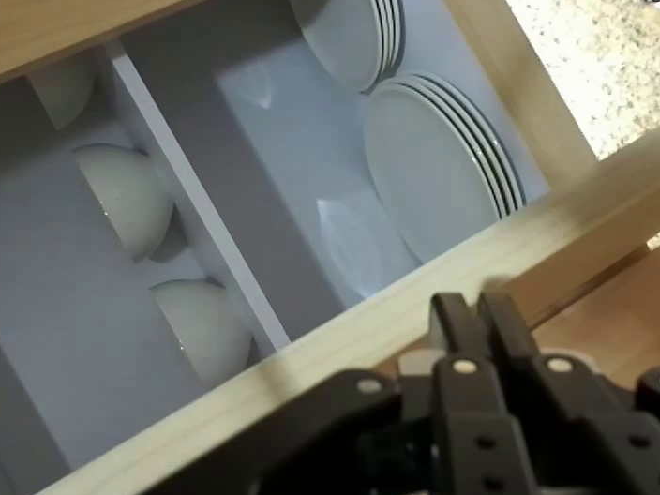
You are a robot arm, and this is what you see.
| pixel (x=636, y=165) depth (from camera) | 238 millimeters |
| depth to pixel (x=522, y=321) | 151 millimeters |
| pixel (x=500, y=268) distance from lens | 215 millimeters |
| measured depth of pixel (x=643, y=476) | 88 millimeters |
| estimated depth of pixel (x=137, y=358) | 834 millimeters |
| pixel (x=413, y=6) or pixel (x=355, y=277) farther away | pixel (x=355, y=277) |
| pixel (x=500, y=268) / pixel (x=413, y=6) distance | 586 millimeters |
